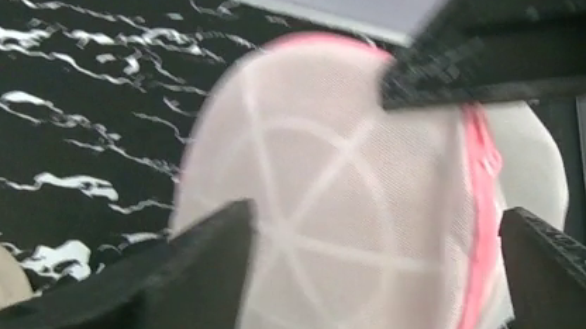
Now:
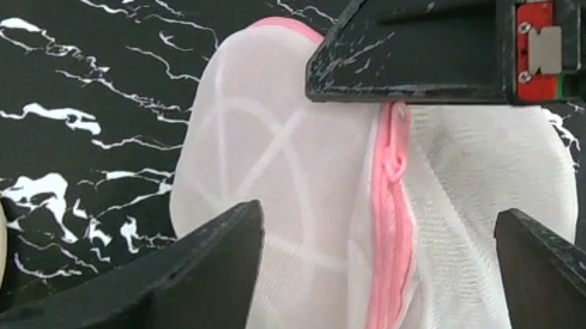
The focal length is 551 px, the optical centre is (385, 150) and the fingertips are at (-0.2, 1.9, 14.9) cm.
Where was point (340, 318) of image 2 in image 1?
[423, 317]
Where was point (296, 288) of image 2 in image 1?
[369, 298]
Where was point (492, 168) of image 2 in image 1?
[527, 175]
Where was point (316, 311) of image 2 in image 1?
[392, 316]
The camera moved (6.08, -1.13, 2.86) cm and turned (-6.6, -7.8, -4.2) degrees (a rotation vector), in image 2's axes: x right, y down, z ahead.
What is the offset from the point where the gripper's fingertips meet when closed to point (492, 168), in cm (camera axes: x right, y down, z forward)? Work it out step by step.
In image 1: (527, 175)
Lens distortion: small
Corrected for the turn = (527, 175) rotated by (6.6, 7.8, 4.2) degrees = (611, 125)
Disparity in x = 611 - 492 = 119 px
Pixels from centre = 611 - 385 = 226 px
Depth = (focal length × move right - pixels from centre × move ahead) / disparity = (551 × 6.08 - 226 × 2.86) / 119 = (3350.08 - 646.36) / 119 = 2703.72 / 119 = 22.7 cm
Right of the camera = (x - centre x) × depth / focal length = (492 - 385) × 22.7 / 551 = 4.4 cm
Down from the camera = (y - centre y) × depth / focal length = (168 - 150) × 22.7 / 551 = 0.7 cm
From the fingertips = (right, down, depth) - fingertips = (4.4, 0.7, 22.7) - (-0.2, 1.9, 14.9) = (4.6, -1.2, 7.8) cm
Is that point where the fingertips would close? no
